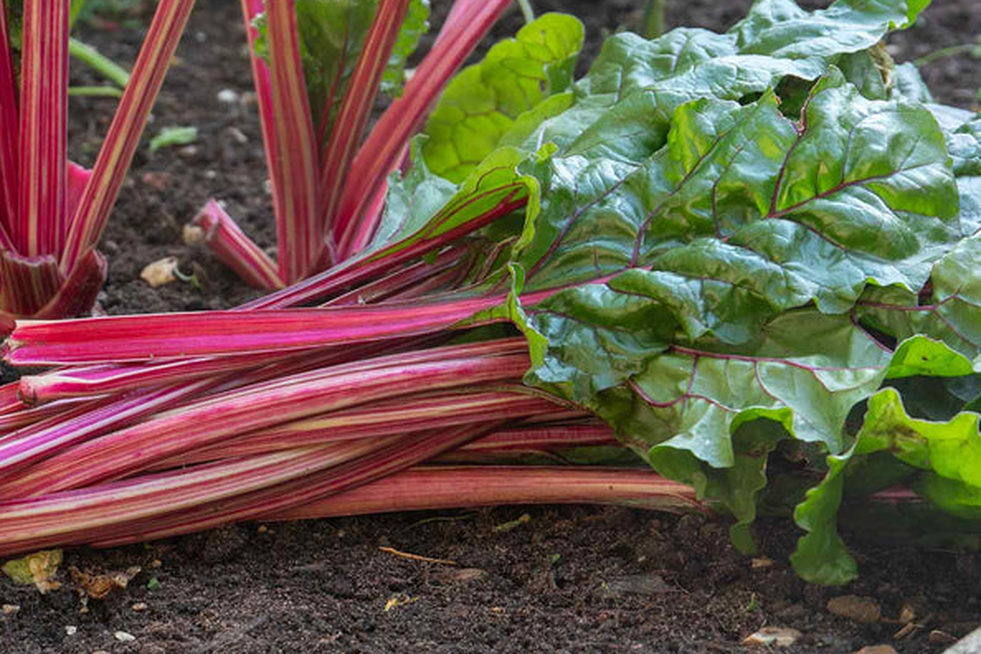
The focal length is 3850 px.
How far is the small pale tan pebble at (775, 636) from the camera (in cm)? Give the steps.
Endpoints: (744, 637), (799, 639)
Actual size: about 2.1 cm
Size in the image = sqrt((799 - 744)^2 + (639 - 637)^2) = 55 px
Distance = focal length * actual size / size in the image = 3850 * 2.1 / 55 = 147.0 cm
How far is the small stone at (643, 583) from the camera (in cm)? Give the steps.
Endpoints: (606, 590), (671, 585)
Actual size: about 2.5 cm
Size in the image = sqrt((671 - 606)^2 + (590 - 585)^2) = 65 px
Distance = focal length * actual size / size in the image = 3850 * 2.5 / 65 = 148.1 cm
